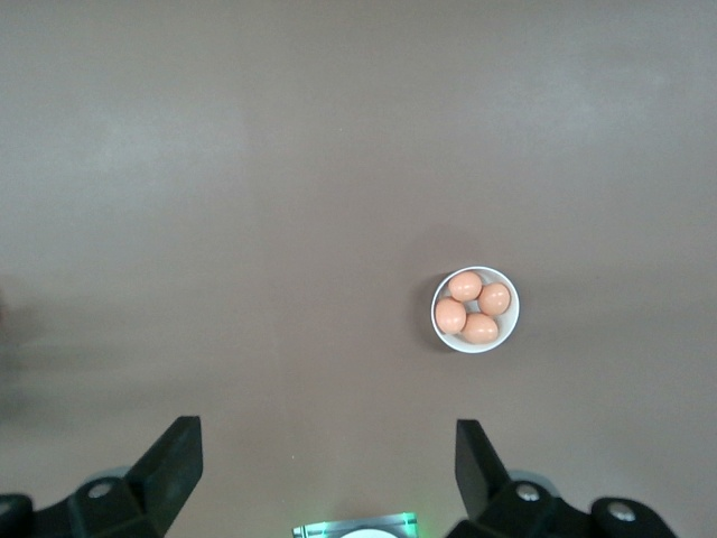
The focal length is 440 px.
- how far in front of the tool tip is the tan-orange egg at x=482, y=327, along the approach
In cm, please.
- 39.9 centimeters ahead.
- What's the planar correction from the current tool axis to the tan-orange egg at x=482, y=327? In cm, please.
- Shift 17.3 centimeters to the right and 6.2 centimeters down.
